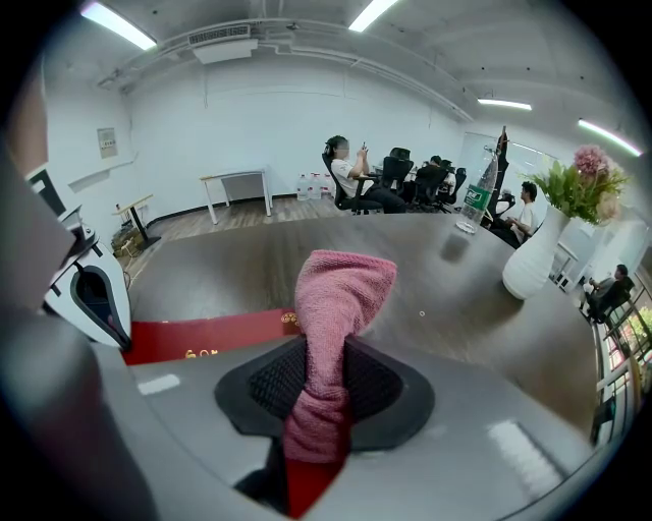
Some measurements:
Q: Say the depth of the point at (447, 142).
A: It's about 278.4 cm away.
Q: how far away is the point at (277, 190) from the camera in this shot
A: It's 279.2 cm away.
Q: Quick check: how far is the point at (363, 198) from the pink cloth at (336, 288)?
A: About 175.7 cm apart.
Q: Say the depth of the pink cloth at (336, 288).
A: Depth: 10.9 cm.
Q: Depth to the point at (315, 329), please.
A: 9.8 cm, roughly.
